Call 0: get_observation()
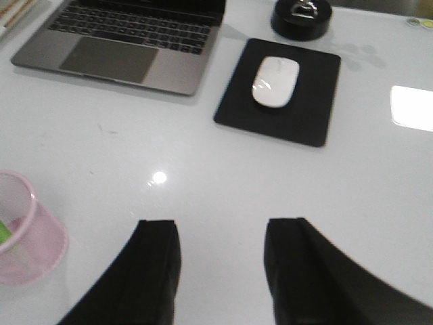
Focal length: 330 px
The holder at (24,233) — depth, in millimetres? 285 millimeters
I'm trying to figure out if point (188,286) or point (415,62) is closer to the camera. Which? point (188,286)
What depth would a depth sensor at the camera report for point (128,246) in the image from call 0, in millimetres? 97 millimeters
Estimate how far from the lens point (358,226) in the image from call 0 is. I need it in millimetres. 398 millimeters
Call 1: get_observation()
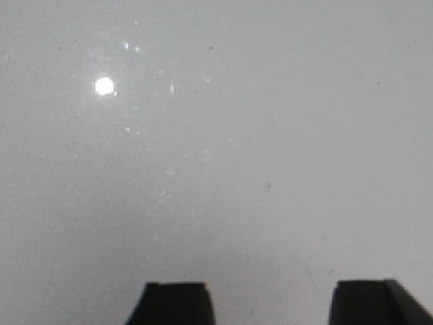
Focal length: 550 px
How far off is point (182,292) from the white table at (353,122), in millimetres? 263 millimeters
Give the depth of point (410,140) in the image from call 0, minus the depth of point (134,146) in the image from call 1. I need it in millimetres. 131 millimeters
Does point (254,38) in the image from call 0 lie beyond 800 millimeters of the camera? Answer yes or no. no
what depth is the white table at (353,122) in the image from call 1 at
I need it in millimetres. 350 millimeters
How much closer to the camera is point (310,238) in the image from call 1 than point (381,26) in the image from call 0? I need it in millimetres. 302 millimeters
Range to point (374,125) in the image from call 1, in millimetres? 348 millimeters
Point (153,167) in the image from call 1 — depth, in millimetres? 336 millimeters
